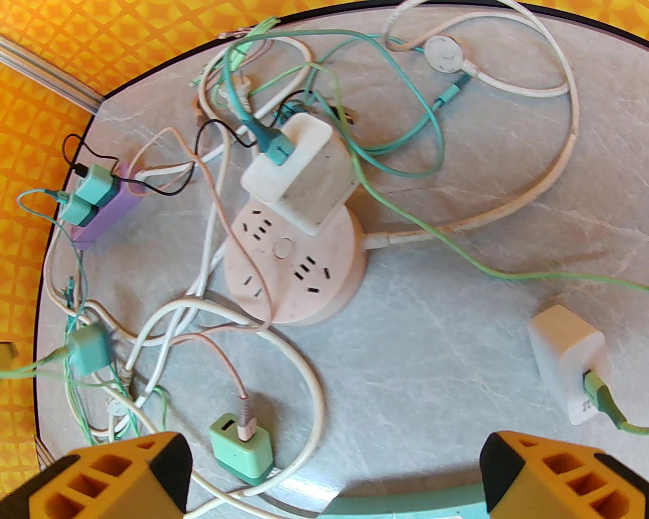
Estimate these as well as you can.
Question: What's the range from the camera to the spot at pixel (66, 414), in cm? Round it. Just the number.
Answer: 36

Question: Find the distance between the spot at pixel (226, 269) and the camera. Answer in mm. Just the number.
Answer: 240

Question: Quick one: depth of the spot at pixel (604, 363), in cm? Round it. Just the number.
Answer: 12

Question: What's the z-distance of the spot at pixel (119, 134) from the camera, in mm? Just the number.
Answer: 416

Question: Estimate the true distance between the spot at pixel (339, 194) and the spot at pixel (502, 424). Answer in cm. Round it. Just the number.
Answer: 18

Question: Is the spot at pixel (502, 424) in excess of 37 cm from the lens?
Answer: no

